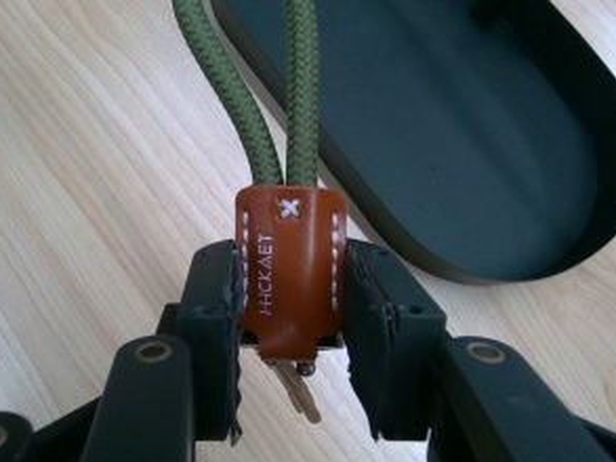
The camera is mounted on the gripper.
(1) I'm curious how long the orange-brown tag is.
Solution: I'd put the orange-brown tag at 3.6cm.
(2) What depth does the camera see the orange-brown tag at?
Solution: Roughly 9.3cm from the viewpoint.
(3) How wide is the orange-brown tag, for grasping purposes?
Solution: Approximately 2.1cm.
